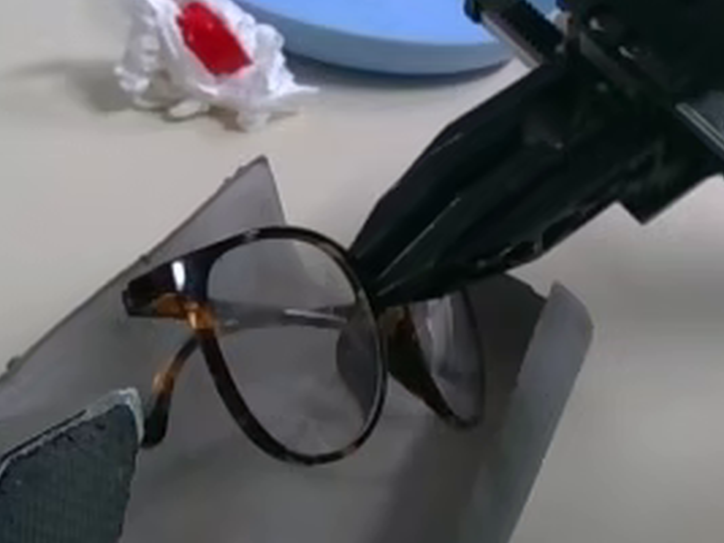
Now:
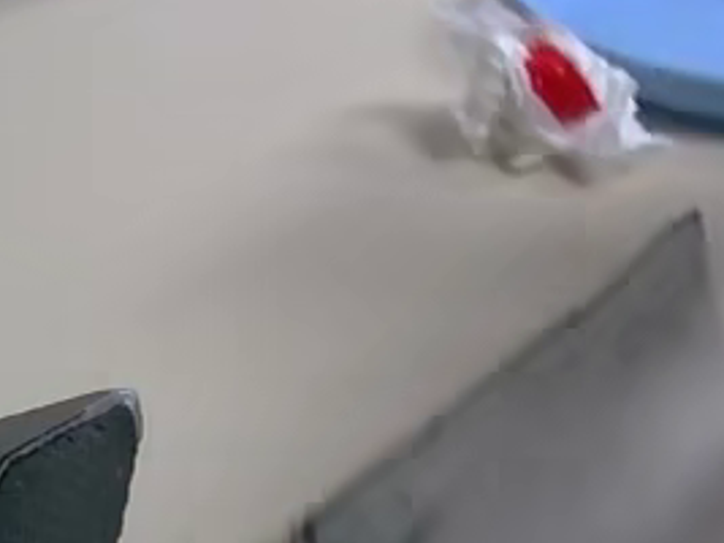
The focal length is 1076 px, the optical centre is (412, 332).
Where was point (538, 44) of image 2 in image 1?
[189, 2]
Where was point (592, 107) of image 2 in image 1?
[242, 59]
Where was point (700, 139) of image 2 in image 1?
[347, 88]
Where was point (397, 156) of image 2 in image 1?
[64, 107]
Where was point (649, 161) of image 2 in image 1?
[299, 107]
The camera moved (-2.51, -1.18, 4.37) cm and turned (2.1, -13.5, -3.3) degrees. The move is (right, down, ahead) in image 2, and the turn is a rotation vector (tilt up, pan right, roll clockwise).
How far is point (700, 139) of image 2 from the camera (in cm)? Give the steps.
Match in image 1: (347, 88)
Lens distortion: small
Corrected for the turn = (347, 88) rotated by (-2.1, 13.5, 3.3) degrees = (615, 130)
Parallax in x = 615 - 700 = -85 px
Pixels from centre = 615 - 412 = 203 px
Depth = (focal length * move right - pixels from centre * move ahead) / parallax = (1076 * (-2.51) - 203 * 4.37) / (-85) = (-2700.76 - 887.11) / (-85) = -3587.87 / (-85) = 42.2 cm
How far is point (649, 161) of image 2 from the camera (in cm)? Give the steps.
Match in image 1: (299, 107)
Lens distortion: small
Corrected for the turn = (299, 107) rotated by (-2.1, 13.5, 3.3) degrees = (566, 148)
Parallax in x = 566 - 649 = -83 px
Pixels from centre = 566 - 412 = 154 px
Depth = (focal length * move right - pixels from centre * move ahead) / parallax = (1076 * (-2.51) - 154 * 4.37) / (-83) = (-2700.76 - 672.98) / (-83) = -3373.74 / (-83) = 40.6 cm
